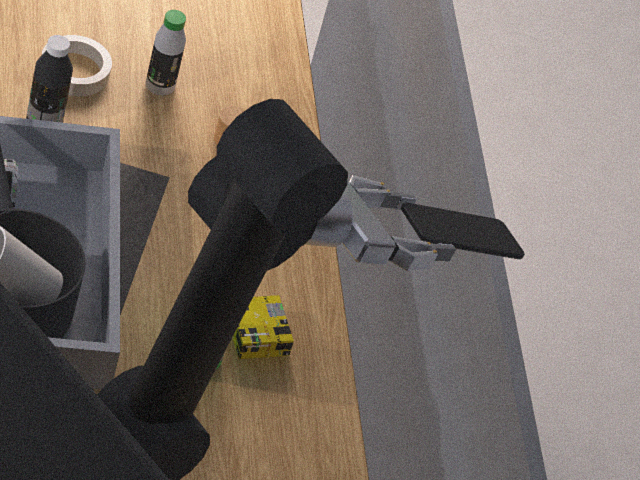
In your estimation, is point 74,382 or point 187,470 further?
point 187,470

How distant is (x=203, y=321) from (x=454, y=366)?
0.594m

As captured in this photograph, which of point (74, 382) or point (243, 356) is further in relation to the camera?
point (243, 356)

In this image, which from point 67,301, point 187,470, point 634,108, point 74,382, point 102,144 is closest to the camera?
point 74,382

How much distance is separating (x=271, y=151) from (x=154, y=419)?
402 mm

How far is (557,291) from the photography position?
485.9cm

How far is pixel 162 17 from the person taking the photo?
3943 mm

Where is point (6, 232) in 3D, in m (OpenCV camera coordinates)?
(-0.393, -0.009, 3.375)

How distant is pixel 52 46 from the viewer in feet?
11.910

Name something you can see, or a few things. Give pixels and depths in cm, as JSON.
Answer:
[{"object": "box", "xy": [263, 330], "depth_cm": 352.2}]

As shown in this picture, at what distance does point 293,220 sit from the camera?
292.8cm

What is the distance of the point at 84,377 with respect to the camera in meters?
3.419

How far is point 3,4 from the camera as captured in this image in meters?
3.892

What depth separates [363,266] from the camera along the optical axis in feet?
13.344

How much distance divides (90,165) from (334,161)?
0.853m

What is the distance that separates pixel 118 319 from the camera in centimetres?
342.5

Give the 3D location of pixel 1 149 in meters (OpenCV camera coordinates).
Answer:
(-0.419, -0.119, 3.538)

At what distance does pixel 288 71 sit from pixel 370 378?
1.541 feet
